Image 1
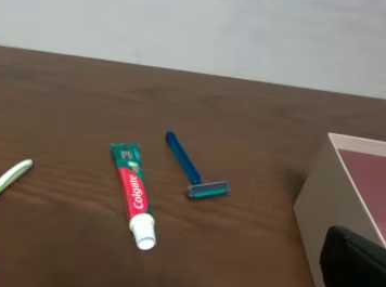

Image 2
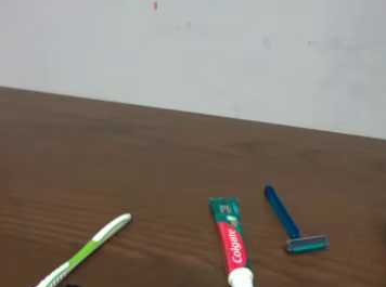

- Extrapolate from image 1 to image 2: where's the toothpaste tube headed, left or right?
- Right
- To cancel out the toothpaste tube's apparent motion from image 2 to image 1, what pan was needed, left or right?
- Left
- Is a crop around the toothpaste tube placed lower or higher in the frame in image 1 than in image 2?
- Higher
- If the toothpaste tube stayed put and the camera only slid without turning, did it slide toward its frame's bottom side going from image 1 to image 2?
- No
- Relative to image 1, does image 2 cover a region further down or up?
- Up
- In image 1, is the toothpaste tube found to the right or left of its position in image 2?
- Left
